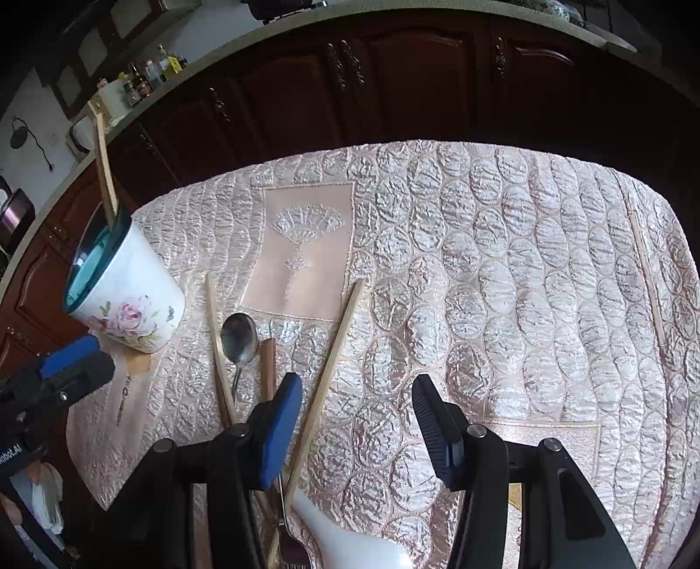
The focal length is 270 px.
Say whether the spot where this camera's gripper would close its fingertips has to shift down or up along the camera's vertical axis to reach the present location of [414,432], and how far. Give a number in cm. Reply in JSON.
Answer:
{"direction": "down", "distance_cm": 3.9}

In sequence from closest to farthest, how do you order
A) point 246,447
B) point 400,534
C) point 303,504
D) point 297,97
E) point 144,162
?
point 246,447, point 400,534, point 303,504, point 297,97, point 144,162

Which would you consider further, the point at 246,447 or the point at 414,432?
the point at 414,432

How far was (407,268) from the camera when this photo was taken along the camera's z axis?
0.208 m

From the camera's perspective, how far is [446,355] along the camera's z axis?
0.559ft

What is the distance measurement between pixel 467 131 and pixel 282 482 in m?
0.888

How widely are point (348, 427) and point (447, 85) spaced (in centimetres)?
80.7

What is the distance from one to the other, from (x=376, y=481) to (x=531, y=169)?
0.278 m

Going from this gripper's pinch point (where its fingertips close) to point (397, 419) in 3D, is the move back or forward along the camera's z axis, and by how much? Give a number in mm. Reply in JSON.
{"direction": "forward", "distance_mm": 26}

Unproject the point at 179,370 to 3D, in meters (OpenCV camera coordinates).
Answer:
(-0.165, 0.058, 0.210)

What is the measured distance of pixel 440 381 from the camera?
0.532ft

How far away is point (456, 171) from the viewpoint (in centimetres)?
20.2

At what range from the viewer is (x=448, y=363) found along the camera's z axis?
167 millimetres

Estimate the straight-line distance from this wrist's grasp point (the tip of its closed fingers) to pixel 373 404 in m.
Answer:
0.044

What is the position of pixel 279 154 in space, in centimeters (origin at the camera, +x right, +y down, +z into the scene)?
(-25.6, -52.7, 78.8)

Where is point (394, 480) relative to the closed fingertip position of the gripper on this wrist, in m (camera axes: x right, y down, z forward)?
(0.023, 0.065, 0.005)

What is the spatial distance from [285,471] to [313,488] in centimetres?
2.2

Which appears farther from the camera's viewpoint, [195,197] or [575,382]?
[195,197]

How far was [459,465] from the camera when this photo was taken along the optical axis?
6.6 cm

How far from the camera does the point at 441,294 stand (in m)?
0.193

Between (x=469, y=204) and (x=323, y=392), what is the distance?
18.8 cm

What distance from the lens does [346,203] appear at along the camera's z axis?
0.232 m

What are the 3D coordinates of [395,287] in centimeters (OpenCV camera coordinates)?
(3.1, -1.6, 20.2)

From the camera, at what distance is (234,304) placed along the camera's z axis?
9.08 inches

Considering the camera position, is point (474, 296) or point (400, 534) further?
point (474, 296)

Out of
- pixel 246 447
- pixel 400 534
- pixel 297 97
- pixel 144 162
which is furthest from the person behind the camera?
pixel 144 162

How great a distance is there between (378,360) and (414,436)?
0.183ft
